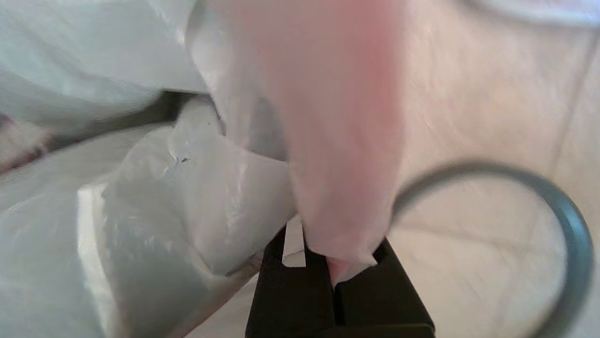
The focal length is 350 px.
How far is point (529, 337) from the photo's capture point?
0.412m

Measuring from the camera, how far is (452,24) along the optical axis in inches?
13.66

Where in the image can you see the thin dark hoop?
(572, 230)

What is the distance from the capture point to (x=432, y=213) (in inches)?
14.95

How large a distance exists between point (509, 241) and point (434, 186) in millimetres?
111

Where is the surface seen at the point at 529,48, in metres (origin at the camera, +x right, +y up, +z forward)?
(0.231, 0.121, 0.358)

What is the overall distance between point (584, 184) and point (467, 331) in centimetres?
20.8

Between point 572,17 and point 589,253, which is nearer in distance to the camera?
point 572,17

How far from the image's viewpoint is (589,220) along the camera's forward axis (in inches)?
15.65

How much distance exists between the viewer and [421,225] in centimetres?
38.1

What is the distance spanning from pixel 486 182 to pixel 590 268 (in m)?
0.151

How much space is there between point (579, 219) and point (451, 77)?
0.207m

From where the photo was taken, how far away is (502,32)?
0.353 metres

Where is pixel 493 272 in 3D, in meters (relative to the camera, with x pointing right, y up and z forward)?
(0.218, -0.116, 0.398)

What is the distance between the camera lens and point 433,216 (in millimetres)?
381

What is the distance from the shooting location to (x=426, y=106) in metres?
0.359
